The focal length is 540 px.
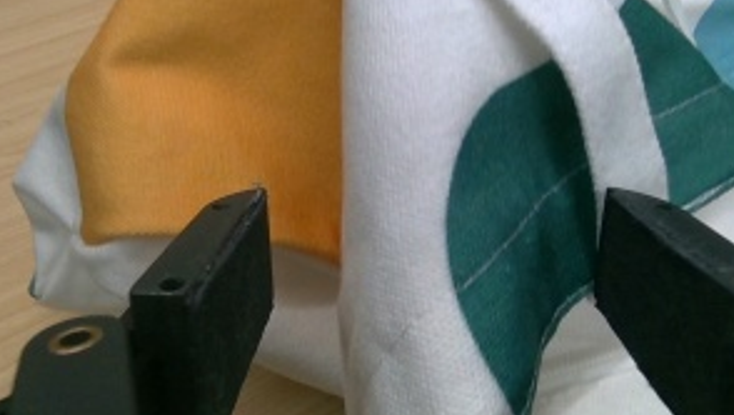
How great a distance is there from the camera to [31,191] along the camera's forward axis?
0.17 m

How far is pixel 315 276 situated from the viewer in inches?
6.28

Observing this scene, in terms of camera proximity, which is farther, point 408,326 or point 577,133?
point 577,133

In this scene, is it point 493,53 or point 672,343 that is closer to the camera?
point 672,343

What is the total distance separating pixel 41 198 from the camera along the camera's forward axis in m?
0.17

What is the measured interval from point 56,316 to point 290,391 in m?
0.11

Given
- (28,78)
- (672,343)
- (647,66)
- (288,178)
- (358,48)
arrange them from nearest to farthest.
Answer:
(672,343) < (358,48) < (647,66) < (288,178) < (28,78)

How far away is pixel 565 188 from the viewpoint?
4.01 inches

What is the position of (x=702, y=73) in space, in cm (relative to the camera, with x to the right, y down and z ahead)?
(8.9, -3.5, 13.9)

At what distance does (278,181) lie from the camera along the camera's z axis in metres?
0.15

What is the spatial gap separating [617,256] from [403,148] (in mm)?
40

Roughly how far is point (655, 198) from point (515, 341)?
0.114ft

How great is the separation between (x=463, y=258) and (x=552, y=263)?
0.64 inches

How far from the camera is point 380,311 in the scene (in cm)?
9.2

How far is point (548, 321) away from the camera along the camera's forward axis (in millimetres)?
103

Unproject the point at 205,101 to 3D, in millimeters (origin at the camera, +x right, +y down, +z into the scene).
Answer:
(-44, -29, 147)

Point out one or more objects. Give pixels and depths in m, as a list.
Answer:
- tote bag [500, 146]: 0.102 m

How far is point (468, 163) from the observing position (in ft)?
0.32
